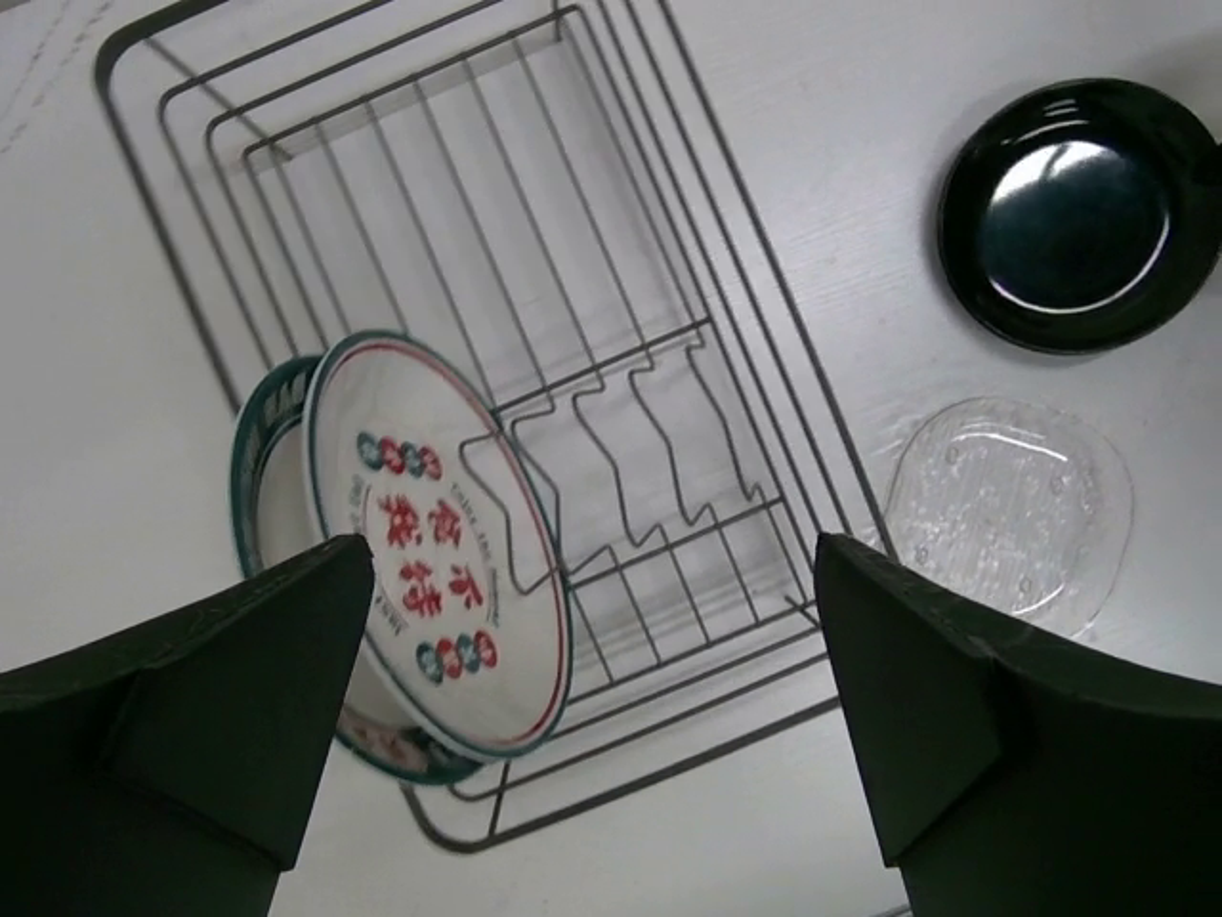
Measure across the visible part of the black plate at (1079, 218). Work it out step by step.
Physical span: about 15.1 cm
Opposite edges: (1079, 81), (1079, 352)
Apparent span = 352 - 81 = 271 px
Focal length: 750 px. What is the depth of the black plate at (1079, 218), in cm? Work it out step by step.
Distance from the camera = focal length * physical span / apparent span = 750 * 15.1 / 271 = 41.8 cm
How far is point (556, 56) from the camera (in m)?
0.433
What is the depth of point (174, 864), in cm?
8.6
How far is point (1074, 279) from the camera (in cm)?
43.0
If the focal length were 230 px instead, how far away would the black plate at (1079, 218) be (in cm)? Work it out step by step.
Distance from the camera = focal length * physical span / apparent span = 230 * 15.1 / 271 = 12.8 cm
